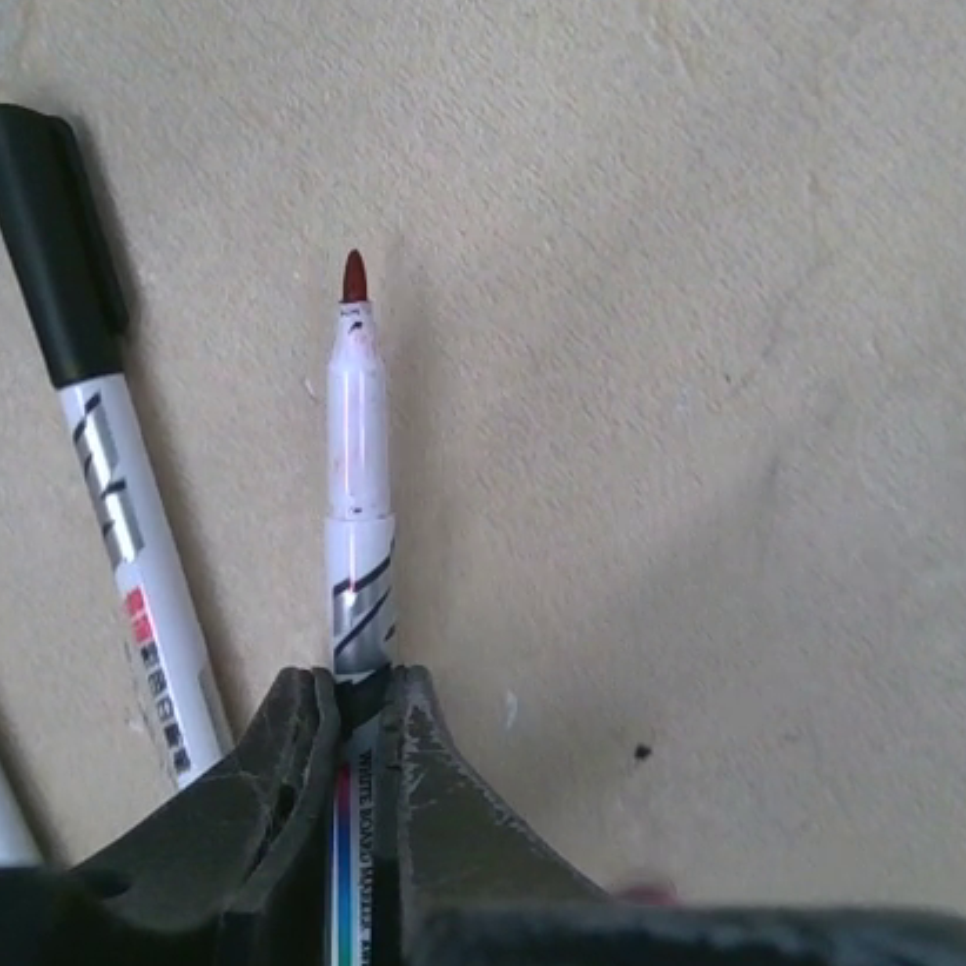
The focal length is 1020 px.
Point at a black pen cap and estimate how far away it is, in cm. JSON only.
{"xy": [27, 158], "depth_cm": 14.4}
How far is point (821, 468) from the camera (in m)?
0.147
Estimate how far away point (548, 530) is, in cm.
15.4
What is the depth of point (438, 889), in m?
0.072
